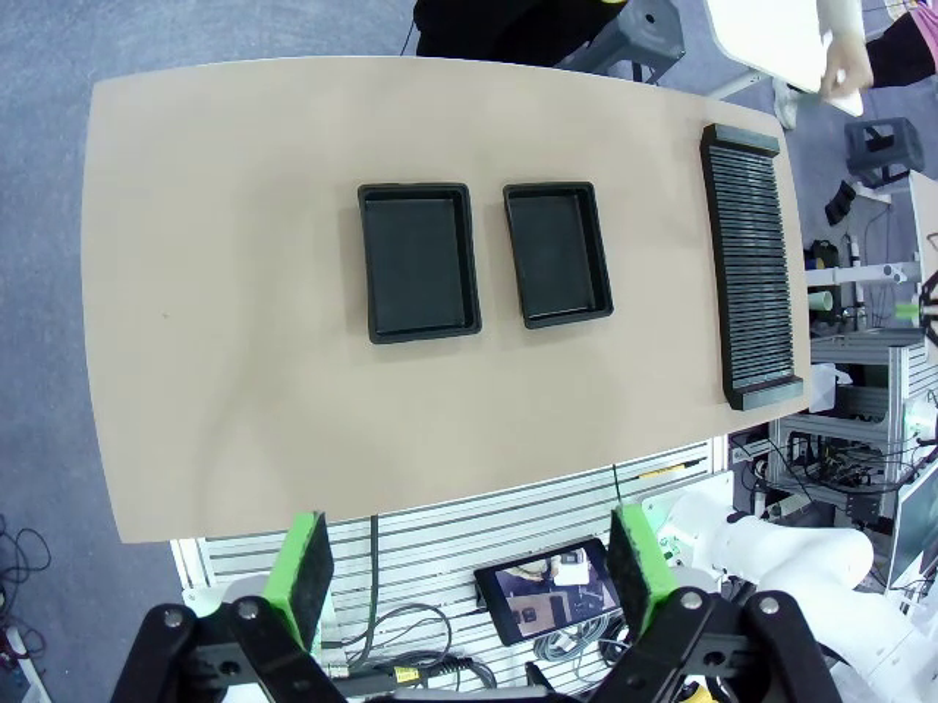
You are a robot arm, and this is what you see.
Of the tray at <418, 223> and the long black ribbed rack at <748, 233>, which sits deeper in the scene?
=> The long black ribbed rack is the farther one.
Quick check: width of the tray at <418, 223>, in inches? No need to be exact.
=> Maybe 5 in.
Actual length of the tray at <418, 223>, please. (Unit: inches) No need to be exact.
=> About 7 in.
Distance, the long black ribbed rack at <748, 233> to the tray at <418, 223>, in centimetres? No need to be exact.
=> I'd say 57 cm.
